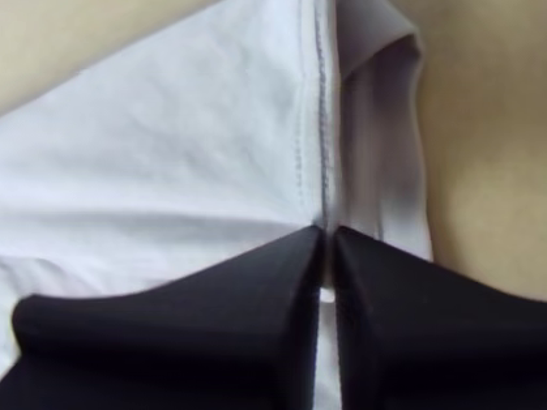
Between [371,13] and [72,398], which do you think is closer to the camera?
[72,398]

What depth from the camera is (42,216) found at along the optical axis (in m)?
0.203

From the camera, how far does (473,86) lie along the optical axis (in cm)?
13.6

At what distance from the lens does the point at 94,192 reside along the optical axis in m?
0.185

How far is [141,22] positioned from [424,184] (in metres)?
0.153

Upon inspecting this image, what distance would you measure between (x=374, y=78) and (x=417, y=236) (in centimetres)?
5.3

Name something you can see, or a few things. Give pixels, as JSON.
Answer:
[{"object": "shirt", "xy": [188, 110]}]

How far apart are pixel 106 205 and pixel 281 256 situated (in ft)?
0.403

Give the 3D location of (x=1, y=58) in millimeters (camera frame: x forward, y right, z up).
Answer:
(254, -188, 88)

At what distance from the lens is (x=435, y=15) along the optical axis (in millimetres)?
143

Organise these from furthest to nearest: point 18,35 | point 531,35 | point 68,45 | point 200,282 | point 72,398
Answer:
point 18,35, point 68,45, point 531,35, point 200,282, point 72,398

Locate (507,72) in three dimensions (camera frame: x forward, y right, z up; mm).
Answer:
(131, 78, 43)

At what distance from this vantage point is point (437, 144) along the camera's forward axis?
139 mm

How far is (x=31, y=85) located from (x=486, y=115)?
0.239 metres

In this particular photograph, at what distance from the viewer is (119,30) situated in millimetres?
205

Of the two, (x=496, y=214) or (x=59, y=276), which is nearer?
(x=496, y=214)

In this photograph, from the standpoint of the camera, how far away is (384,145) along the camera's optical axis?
0.451ft

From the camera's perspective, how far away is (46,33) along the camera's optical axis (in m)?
0.234
